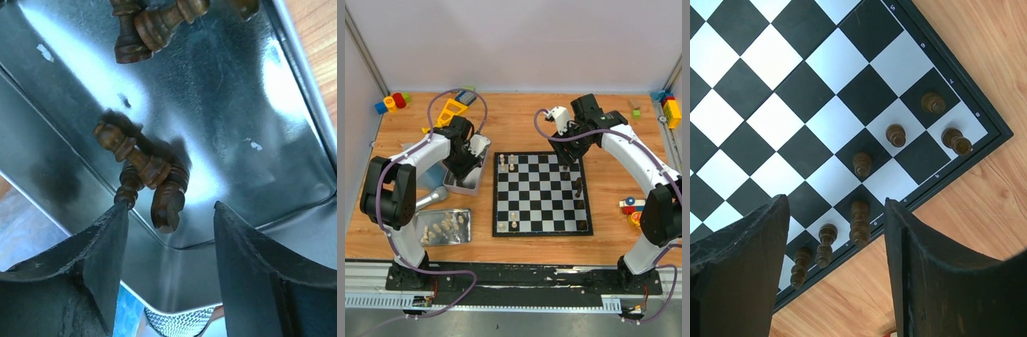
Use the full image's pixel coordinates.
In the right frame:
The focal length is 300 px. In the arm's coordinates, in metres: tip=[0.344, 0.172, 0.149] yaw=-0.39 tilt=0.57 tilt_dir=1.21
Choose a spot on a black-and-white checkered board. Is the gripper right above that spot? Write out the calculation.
Black-and-white checkered board: pixel (728, 119)
Where the gripper would land: (843, 148)
Offset right in the image ~ -0.098 m
Offset up in the image ~ 0.025 m
Image right, in the arm's axes = (cos(yaw), sin(yaw)) = (cos(-0.39), sin(-0.39)) = (0.925, -0.380)
Image up, in the arm's axes = (-sin(yaw), cos(yaw)) = (0.380, 0.925)
Move = offset right * image right + offset up * image up = -0.098 * (0.925, -0.380) + 0.025 * (0.380, 0.925) = (-0.081, 0.060) m
Goal = tip + move = (0.344, 0.172) + (-0.081, 0.060) = (0.263, 0.232) m
Distance to move = sqrt((-0.081)**2 + 0.060**2) = 0.101 m
Lined up (within 0.02 m)? 0.101 >= 0.02, so no
